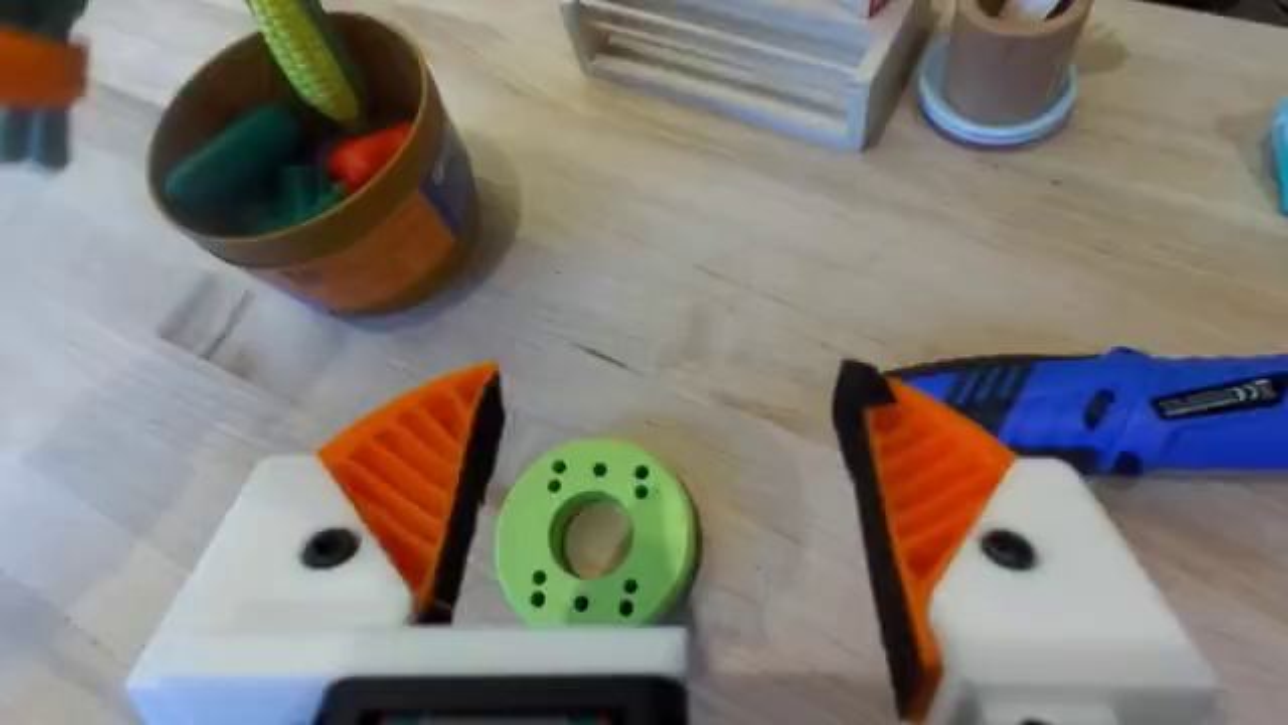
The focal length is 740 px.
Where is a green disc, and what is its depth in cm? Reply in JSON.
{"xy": [596, 470], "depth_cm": 33.5}
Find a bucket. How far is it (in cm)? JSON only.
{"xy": [365, 260], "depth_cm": 34.5}
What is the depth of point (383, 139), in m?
0.37
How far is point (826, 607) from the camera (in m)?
0.31
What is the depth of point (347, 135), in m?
0.40
